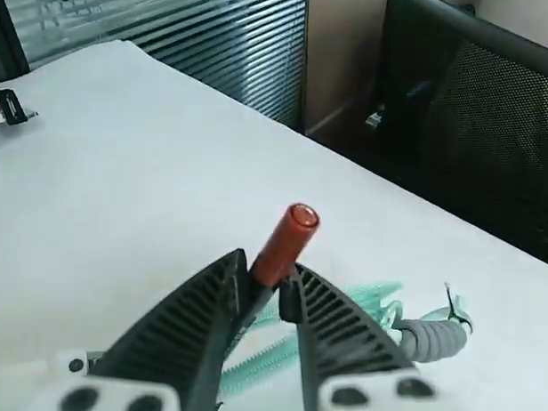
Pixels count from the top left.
Q: the depth at the surface at 229,205?
A. 445 millimetres B. 244 millimetres C. 134 millimetres D. 809 millimetres
A: A.
Q: Compute the depth of the surface at 270,162 in camera coordinates.
A. 85 millimetres B. 153 millimetres C. 492 millimetres D. 274 millimetres
A: C.
Q: distance camera the surface at 4,214
A. 1992 millimetres B. 912 millimetres C. 417 millimetres
A: C.
Q: What's the difference between how far the surface at 84,54 is and how far the surface at 257,278 is from the camera?
A. 914 millimetres B. 486 millimetres
A: B.
Q: What's the camera's distance to the surface at 363,37?
A. 606 millimetres B. 2245 millimetres C. 1167 millimetres D. 4322 millimetres
A: C.
Q: Say the depth of the surface at 219,160.
A. 1551 millimetres B. 870 millimetres C. 488 millimetres D. 274 millimetres
A: C.
Q: Estimate, in the real 3D scene, the distance from the surface at 363,37 to the surface at 229,205.
A. 925 millimetres B. 454 millimetres
A: A.
